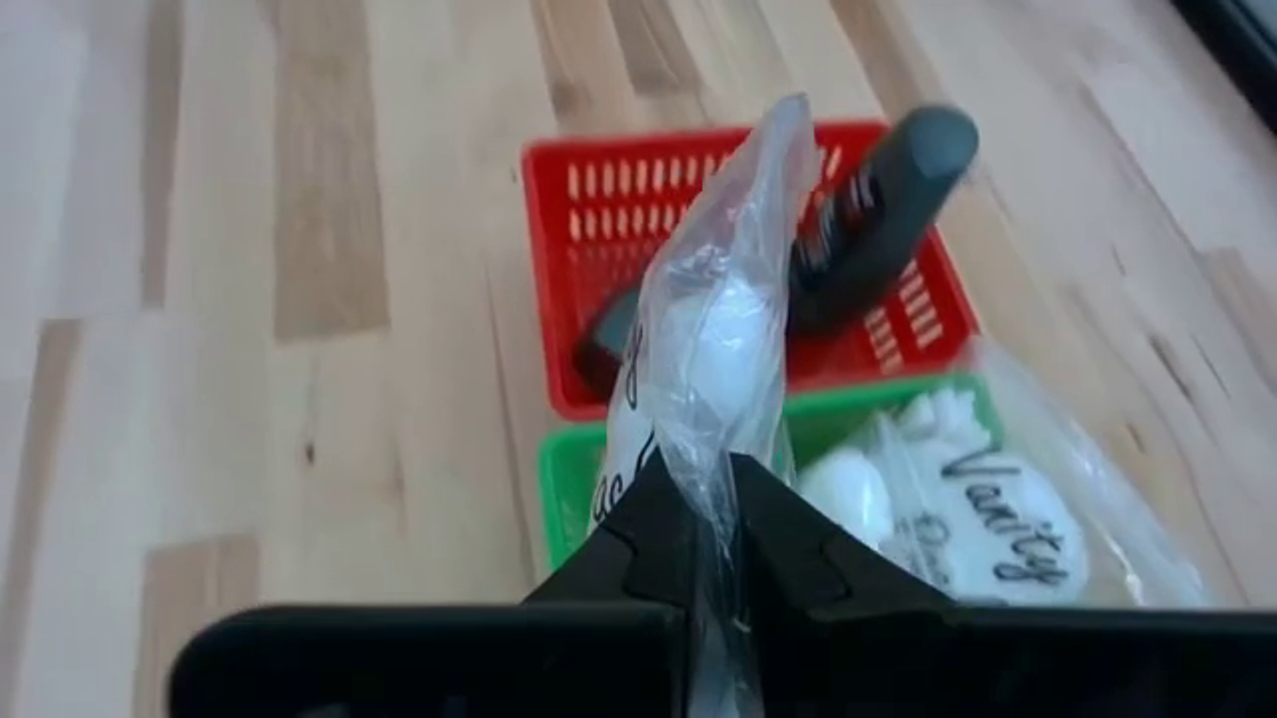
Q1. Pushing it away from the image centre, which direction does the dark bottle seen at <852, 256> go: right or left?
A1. right

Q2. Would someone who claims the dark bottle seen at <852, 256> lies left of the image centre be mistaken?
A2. yes

